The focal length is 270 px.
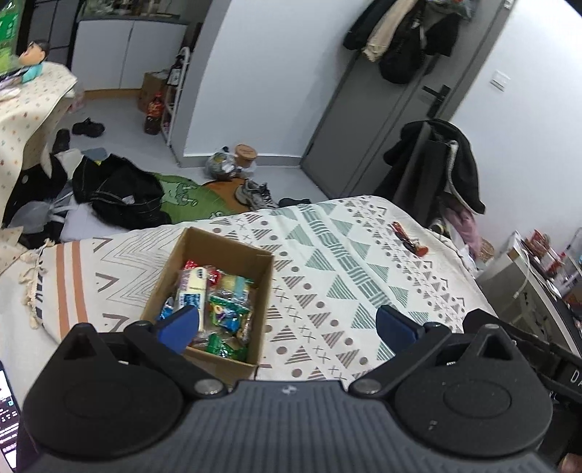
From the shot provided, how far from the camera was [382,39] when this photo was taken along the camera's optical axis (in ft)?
3.572

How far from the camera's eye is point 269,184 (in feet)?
5.388

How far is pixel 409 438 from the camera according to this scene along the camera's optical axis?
0.134ft

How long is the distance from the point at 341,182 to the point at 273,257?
141.4 cm

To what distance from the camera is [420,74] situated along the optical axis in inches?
45.04

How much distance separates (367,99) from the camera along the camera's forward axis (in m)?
1.450

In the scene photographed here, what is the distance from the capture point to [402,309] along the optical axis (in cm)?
58.3

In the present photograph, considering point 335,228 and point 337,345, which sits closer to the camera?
point 337,345

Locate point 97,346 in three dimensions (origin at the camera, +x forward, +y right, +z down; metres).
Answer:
(0.066, -0.060, 0.033)

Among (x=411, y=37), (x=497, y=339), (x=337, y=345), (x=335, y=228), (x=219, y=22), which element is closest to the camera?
(x=497, y=339)

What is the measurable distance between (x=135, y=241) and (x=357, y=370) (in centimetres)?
45.9

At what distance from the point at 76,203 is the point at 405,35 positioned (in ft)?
5.659

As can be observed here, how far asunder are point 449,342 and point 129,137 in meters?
1.850

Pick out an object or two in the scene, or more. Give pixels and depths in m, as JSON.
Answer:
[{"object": "patterned cream bedspread", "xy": [346, 277], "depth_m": 0.605}]

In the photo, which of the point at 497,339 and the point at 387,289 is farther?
the point at 387,289

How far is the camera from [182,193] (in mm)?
1262

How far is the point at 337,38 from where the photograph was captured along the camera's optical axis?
124.7 centimetres

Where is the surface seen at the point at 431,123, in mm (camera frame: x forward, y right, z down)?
(937, 599, -497)
